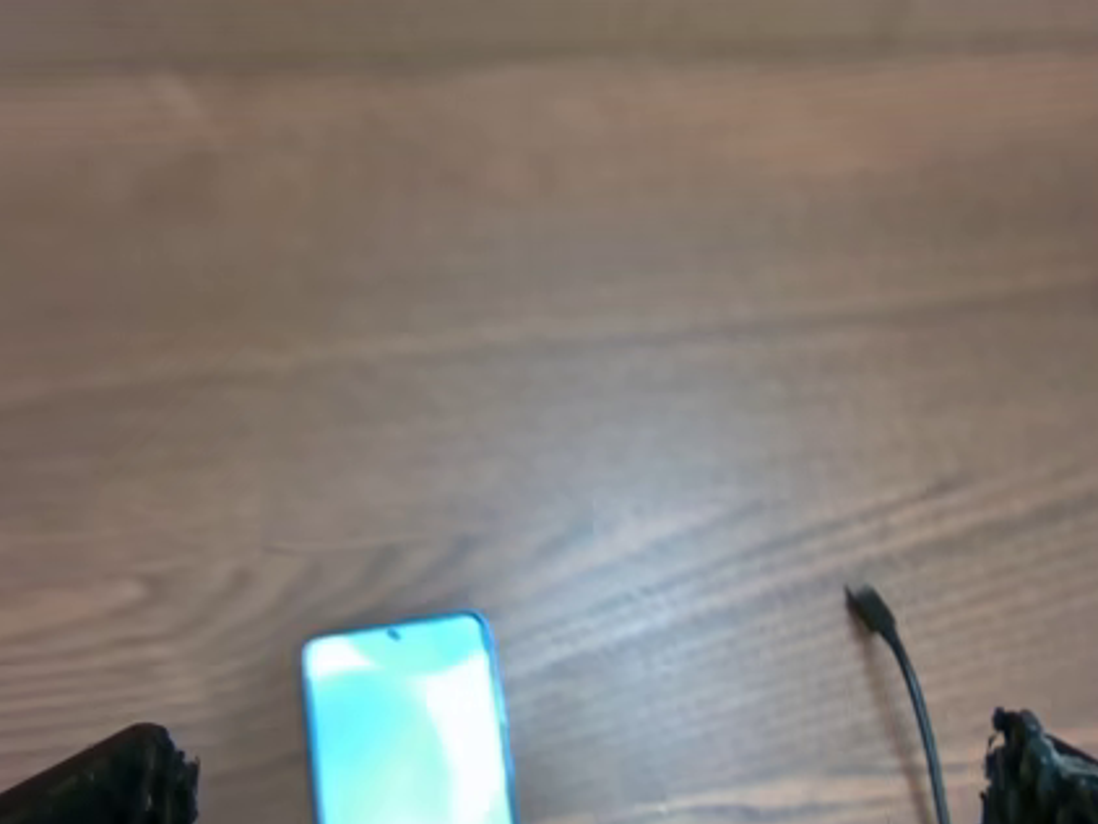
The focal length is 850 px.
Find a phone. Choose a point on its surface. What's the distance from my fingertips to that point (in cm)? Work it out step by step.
Where the fingertips would meet: pixel (587, 768), depth ≈ 9.5 cm
Phone: pixel (404, 710), depth ≈ 33.6 cm
Ahead = object depth - fingertip depth = 33.6 - 9.5 = 24.1 cm
Right of the fingertips ≈ -7.5 cm
Down from the fingertips ≈ 6.2 cm
Straight-line distance = sqrt(ahead^2 + right^2 + down^2) = sqrt(24.1^2 + (-7.5)^2 + 6.2^2) = 26.0 cm
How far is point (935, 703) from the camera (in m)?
0.375
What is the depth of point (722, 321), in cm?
41.7
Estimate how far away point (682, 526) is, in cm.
38.4
